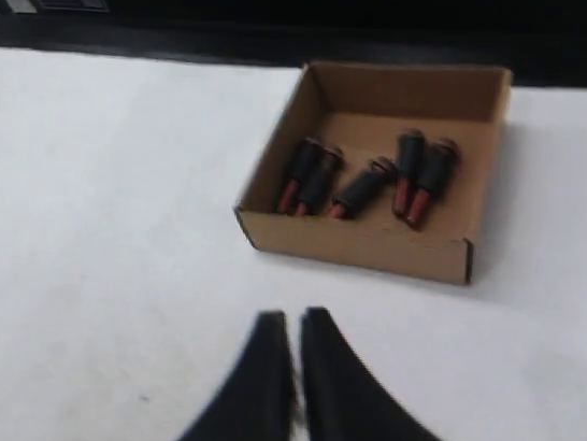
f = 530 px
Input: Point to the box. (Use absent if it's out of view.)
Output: column 352, row 242
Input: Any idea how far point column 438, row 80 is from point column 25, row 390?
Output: 378 millimeters
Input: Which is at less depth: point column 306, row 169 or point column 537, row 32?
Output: point column 306, row 169
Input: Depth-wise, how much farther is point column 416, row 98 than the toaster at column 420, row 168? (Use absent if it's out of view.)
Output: absent
